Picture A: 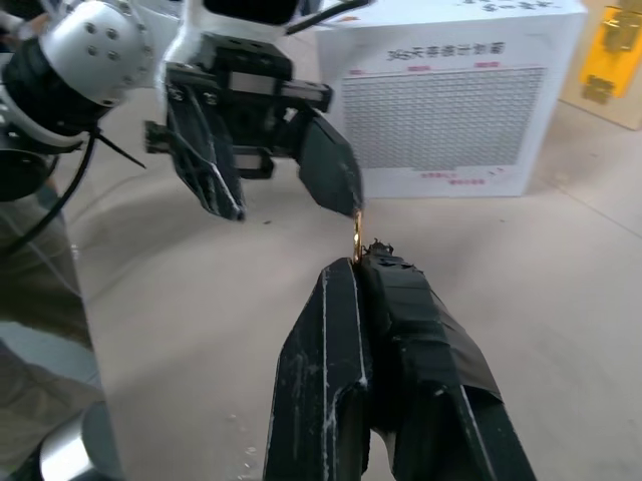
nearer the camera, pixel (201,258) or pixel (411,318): Pixel (411,318).
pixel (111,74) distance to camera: 8.8 inches.
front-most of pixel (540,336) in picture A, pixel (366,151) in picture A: Pixel (540,336) in picture A.
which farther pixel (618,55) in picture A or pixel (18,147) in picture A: Pixel (618,55) in picture A.
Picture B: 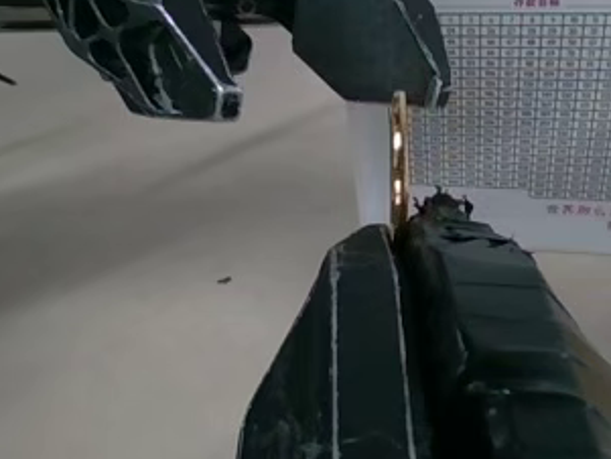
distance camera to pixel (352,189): 14.0 inches.
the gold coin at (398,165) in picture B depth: 4.5 inches.
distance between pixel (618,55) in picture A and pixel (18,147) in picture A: 19.1 inches.
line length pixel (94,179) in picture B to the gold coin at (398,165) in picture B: 11.4 inches.
